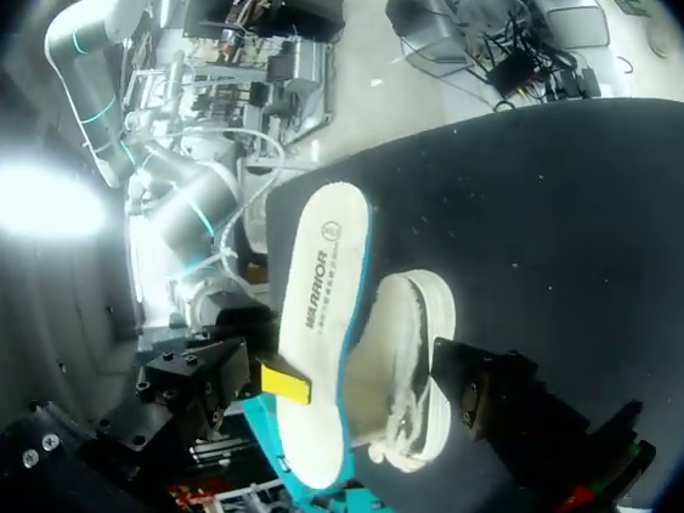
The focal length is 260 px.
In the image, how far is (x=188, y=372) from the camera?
65mm

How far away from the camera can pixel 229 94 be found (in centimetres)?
287.7

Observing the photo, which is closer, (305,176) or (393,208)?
(393,208)

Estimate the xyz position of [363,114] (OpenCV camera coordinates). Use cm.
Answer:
(13.3, -84.4, 136.8)

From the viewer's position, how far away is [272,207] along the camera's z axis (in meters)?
0.657

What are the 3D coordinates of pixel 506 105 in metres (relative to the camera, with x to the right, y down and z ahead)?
(0.560, -0.510, 0.628)

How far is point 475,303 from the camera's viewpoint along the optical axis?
221 mm

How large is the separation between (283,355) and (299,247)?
0.084 meters

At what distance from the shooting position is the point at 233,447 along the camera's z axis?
8.275 feet

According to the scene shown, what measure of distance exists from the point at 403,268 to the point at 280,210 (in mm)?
409

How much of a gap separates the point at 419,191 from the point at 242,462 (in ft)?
11.847

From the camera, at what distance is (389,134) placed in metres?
1.221

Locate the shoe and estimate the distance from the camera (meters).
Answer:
[412,360], 0.225 meters

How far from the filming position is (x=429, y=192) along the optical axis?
255 mm

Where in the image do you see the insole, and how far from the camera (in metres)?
(317, 331), 0.159 metres

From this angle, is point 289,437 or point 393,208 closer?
point 289,437

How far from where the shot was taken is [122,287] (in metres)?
4.079

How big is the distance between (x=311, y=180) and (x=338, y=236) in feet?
1.131

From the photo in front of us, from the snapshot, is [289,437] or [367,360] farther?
[367,360]
